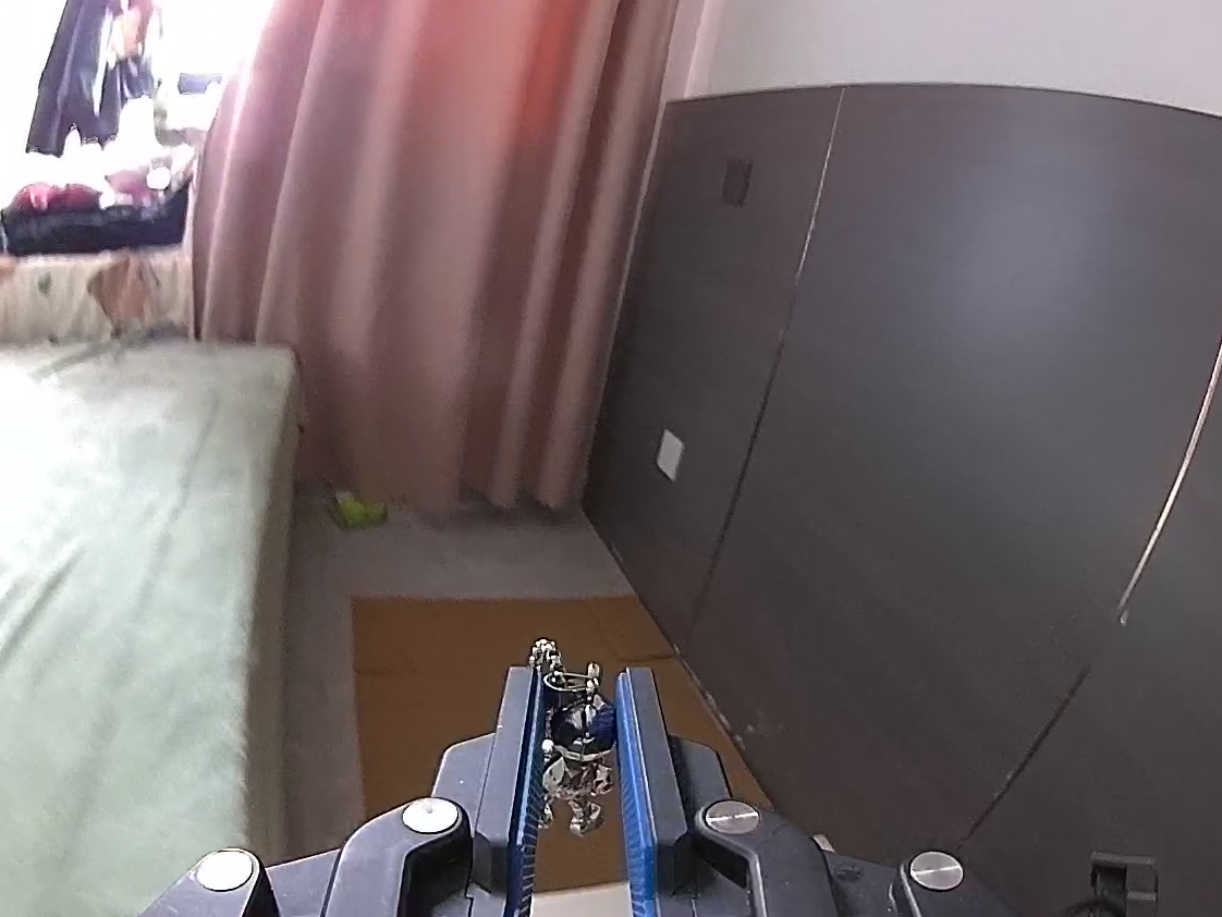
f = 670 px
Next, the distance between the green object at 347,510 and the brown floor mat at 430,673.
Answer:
about 58.2 centimetres
